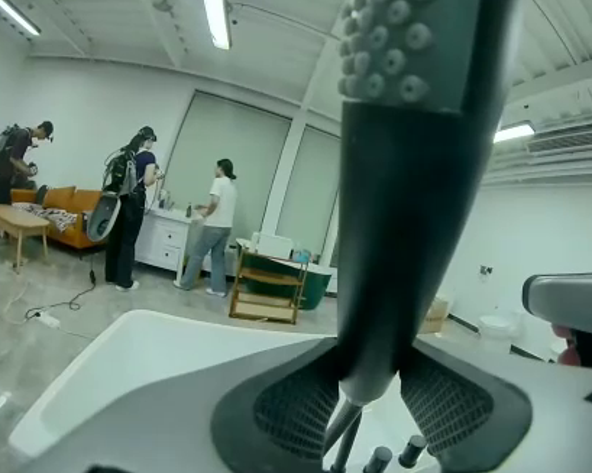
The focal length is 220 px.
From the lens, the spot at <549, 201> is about 5 feet away.
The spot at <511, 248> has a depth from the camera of 7 feet.
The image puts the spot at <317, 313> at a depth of 9 feet.
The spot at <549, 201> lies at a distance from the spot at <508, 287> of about 5 feet.
